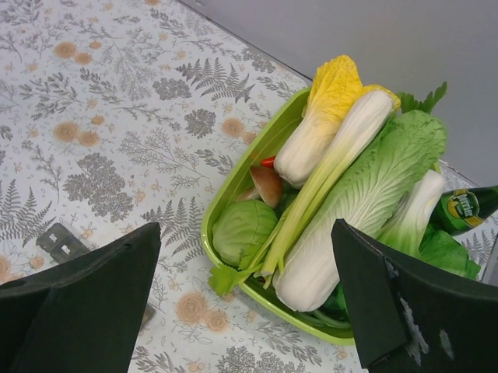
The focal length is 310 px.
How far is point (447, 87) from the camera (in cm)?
47.6
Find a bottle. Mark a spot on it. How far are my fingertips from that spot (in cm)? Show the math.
Where the fingertips would meet: at (246, 229), depth ~ 14.9 cm
Bottle: at (462, 209), depth ~ 42.0 cm
Forward = object depth - fingertip depth = 42.0 - 14.9 = 27.1 cm
Right of the fingertips ~ 29.8 cm
Down from the fingertips ~ 0.8 cm
Total distance = sqrt(forward**2 + right**2 + down**2) = sqrt(27.1**2 + 29.8**2 + 0.8**2) = 40.3 cm
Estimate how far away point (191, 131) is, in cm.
55.0
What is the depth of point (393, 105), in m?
0.409
